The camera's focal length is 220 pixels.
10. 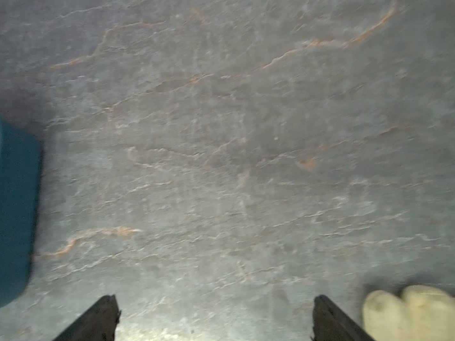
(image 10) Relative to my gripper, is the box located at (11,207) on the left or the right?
left
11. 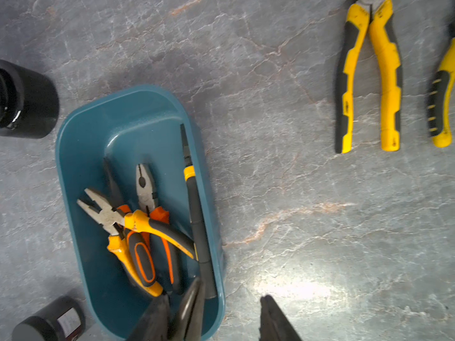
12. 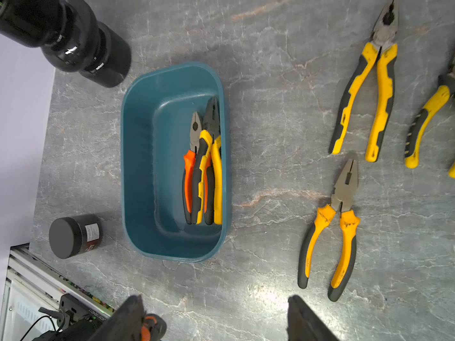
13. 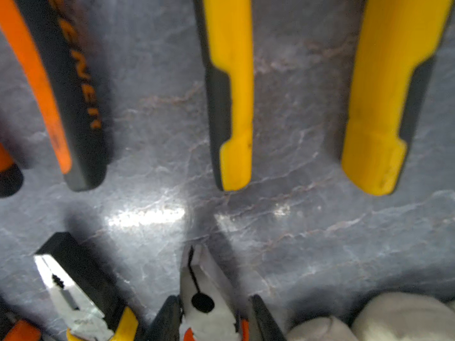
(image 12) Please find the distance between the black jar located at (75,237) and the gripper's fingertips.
37.0 centimetres
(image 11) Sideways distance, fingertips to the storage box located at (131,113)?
left 9.6 centimetres
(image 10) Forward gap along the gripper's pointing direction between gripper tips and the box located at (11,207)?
15.5 centimetres
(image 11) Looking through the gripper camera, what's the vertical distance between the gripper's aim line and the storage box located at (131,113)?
up 4.7 centimetres
